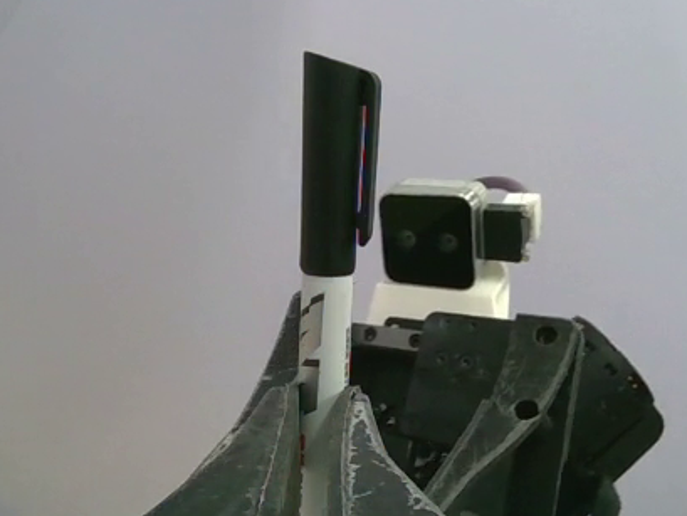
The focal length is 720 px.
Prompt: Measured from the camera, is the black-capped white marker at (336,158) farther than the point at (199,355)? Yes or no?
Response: no

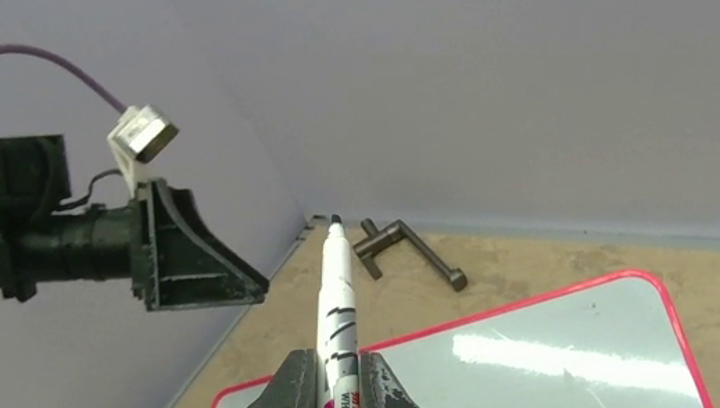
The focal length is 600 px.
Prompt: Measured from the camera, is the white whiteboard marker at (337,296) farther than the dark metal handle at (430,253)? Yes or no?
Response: no

